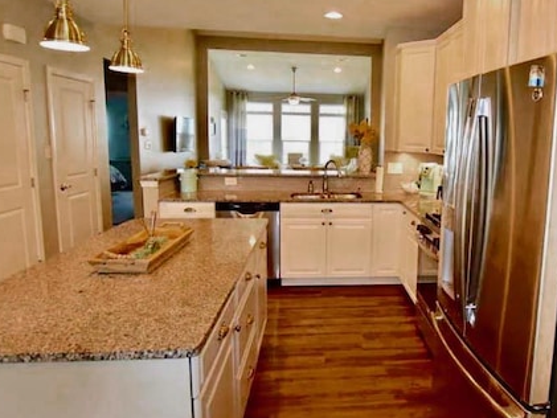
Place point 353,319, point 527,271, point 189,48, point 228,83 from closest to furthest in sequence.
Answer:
point 527,271, point 353,319, point 189,48, point 228,83

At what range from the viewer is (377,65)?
6929mm

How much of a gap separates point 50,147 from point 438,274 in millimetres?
3564

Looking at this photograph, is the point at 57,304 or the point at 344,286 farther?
the point at 344,286

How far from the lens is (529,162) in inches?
51.8

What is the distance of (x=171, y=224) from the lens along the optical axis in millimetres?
2702

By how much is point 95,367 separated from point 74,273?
2.41 ft

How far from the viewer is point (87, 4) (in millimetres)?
4053

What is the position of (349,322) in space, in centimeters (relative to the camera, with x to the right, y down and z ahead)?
(55, 87, 342)

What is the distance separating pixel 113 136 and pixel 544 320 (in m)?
9.25

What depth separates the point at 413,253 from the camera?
3.55m

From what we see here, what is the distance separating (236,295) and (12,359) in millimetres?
825

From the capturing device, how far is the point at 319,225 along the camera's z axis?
4.16 meters

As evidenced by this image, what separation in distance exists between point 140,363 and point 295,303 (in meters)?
2.73

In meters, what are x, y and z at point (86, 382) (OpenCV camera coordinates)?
(-0.49, 0.45, 1.22)

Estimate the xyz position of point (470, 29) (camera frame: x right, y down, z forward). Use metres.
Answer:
(1.22, -1.14, 2.79)

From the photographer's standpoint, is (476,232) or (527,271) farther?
(476,232)

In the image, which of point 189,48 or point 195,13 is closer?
point 195,13

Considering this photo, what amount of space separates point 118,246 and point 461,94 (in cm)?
162

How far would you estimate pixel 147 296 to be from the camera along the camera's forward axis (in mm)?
1564

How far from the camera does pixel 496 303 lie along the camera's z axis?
1.49 meters

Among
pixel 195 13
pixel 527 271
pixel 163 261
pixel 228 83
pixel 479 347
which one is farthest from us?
pixel 228 83

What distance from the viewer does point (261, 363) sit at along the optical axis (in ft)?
9.17
